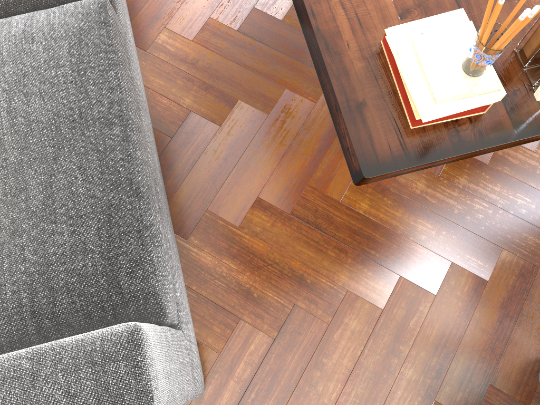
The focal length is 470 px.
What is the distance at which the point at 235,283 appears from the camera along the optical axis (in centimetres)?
161

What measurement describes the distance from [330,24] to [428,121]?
0.32 m

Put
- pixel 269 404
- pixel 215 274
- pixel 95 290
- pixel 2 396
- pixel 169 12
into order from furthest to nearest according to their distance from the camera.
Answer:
pixel 169 12 > pixel 215 274 > pixel 269 404 > pixel 95 290 > pixel 2 396

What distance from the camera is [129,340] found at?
0.94 m

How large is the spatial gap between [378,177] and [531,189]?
1.06m

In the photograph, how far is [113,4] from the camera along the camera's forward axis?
164cm

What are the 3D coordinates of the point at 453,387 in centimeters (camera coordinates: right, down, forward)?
(59, 57, 151)

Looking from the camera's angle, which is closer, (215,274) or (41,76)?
(41,76)

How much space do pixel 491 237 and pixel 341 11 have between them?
3.37 feet

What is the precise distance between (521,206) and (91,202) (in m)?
1.46

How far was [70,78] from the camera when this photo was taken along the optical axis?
1.42 meters

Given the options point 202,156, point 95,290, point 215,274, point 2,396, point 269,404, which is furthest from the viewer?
point 202,156

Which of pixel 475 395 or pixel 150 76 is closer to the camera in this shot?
pixel 475 395

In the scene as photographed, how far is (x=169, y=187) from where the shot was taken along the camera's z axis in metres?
1.72

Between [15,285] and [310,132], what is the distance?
1110 millimetres

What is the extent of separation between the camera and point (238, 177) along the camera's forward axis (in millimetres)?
1729

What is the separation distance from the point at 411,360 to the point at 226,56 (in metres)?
1.33

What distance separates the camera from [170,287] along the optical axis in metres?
1.30

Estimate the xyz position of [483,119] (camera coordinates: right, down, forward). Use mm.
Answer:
(437, -190, 956)

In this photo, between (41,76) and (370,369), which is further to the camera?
(370,369)

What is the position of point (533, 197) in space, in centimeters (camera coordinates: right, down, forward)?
(95, -6, 169)

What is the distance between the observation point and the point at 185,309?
1.49 m

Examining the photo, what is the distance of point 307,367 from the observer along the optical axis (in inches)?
60.3
